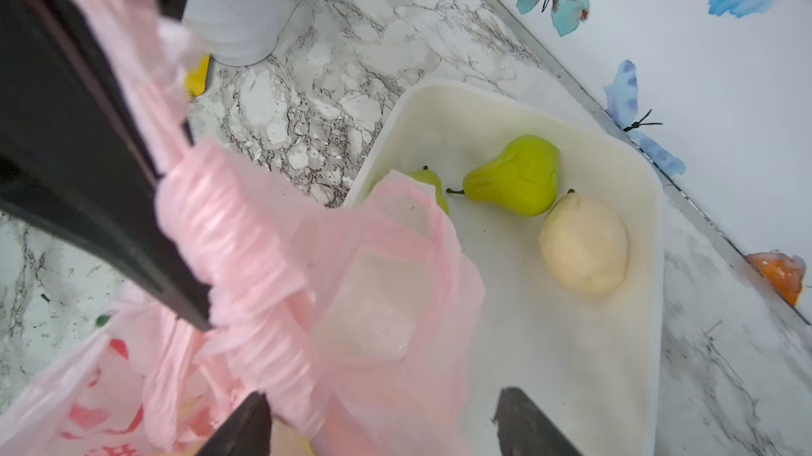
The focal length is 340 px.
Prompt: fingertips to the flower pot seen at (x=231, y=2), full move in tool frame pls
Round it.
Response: Left: 0.15 m; up: 0.12 m; forward: 0.33 m

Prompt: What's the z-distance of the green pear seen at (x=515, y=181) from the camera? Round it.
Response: Around 0.31 m

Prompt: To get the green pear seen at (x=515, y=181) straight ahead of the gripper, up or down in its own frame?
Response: Down

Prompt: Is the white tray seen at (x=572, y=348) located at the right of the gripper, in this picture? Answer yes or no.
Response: Yes

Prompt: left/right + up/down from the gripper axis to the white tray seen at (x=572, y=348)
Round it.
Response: Right: 0.18 m; down: 0.14 m

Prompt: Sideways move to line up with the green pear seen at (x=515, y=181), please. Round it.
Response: Right: 0.13 m

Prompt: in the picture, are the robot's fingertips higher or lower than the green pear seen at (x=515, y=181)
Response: Lower

